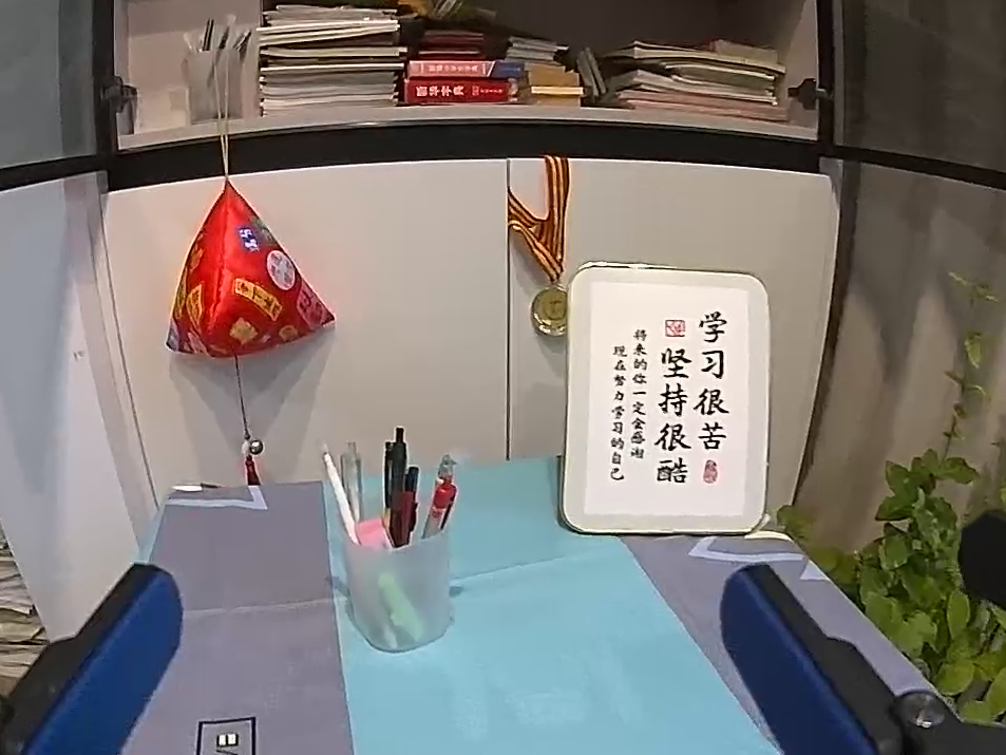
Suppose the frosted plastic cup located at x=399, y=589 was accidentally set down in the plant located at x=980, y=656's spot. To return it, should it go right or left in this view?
left
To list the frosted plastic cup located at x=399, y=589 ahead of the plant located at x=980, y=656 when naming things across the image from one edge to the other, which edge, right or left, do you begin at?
left
